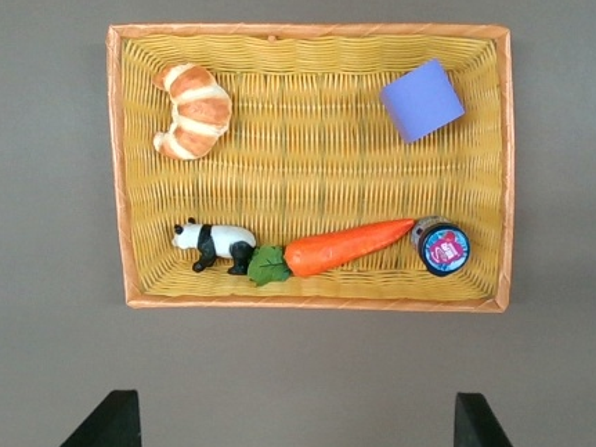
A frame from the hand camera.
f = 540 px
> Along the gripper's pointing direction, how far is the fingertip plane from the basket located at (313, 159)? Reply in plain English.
Roughly 43.5 cm.
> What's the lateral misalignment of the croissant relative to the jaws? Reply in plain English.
Maybe 11.9 cm left.
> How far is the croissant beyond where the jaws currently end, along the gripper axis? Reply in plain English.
It's 38.7 cm.
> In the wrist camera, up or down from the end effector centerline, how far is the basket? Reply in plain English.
You need 9.2 cm up.
